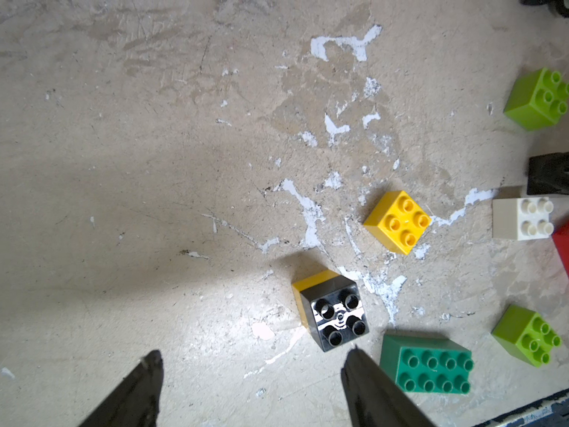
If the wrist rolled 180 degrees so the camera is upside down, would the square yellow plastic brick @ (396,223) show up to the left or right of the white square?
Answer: right
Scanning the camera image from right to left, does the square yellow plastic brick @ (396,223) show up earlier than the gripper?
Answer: yes
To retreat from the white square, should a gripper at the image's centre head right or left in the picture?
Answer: left
